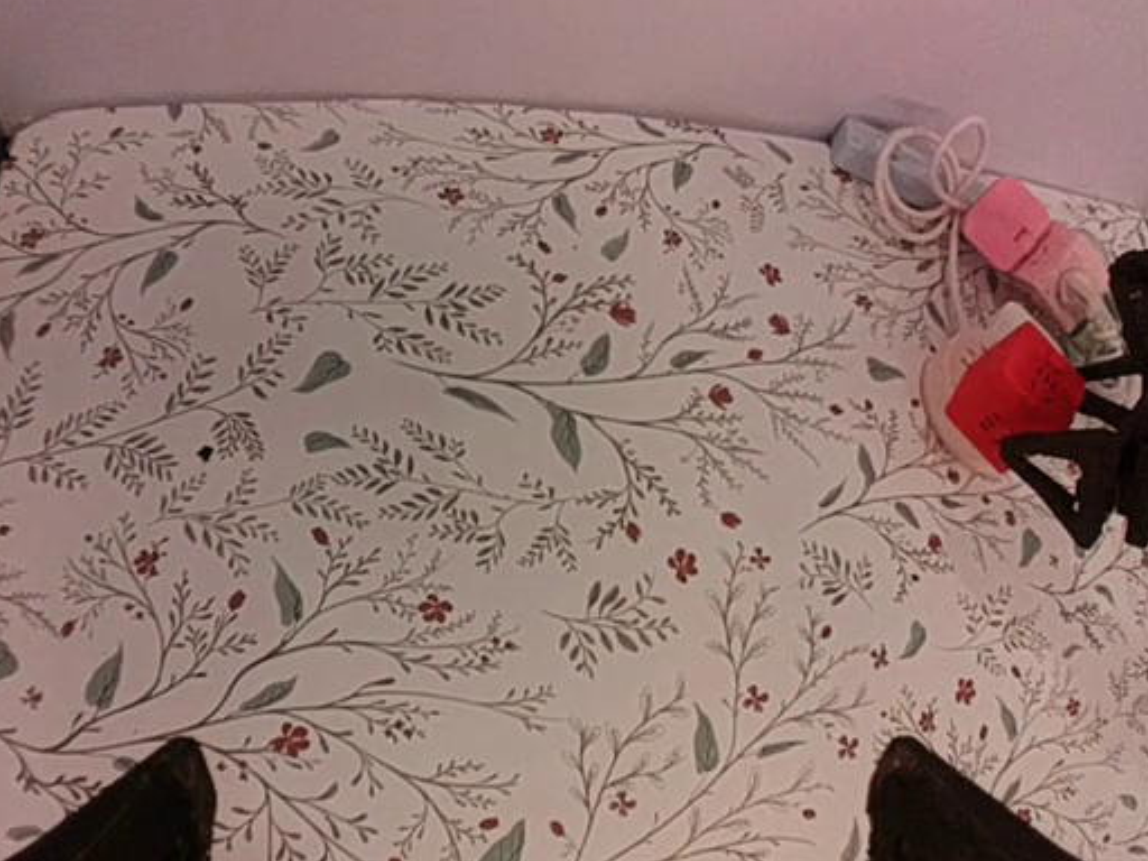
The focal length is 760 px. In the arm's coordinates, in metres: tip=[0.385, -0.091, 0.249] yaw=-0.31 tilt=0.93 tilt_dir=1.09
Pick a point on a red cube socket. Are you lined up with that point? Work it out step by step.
Red cube socket: at (1023, 389)
Spot straight below the gripper: (413, 773)
Error right in the image ≈ 0.318 m
Error up in the image ≈ 0.186 m
Image right, in the arm's axes = (cos(yaw), sin(yaw)) = (cos(-0.31), sin(-0.31)) = (0.952, -0.305)
Image up, in the arm's axes = (-sin(yaw), cos(yaw)) = (0.305, 0.952)
Move = error right * image right + error up * image up = 0.318 * (0.952, -0.305) + 0.186 * (0.305, 0.952) = (0.359, 0.080) m
New position = tip + move = (0.385, -0.091) + (0.359, 0.080) = (0.744, -0.011) m
Length of the move = sqrt(0.359^2 + 0.080^2) = 0.368 m
Lined up (within 0.02 m)? 0.368 >= 0.02, so no
